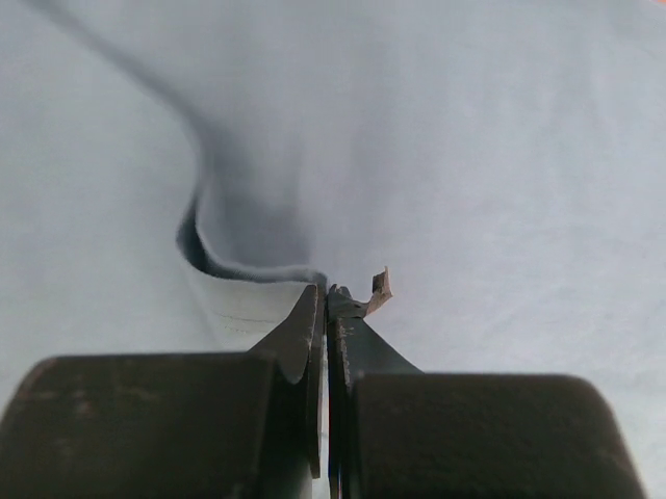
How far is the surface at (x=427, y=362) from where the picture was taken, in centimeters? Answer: 20.1
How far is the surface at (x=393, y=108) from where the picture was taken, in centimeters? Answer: 16.8
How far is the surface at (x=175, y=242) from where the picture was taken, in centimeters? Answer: 16.4
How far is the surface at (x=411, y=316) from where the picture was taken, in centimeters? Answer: 19.3
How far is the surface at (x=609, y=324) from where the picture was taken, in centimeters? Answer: 21.6
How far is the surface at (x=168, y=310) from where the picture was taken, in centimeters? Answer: 17.1
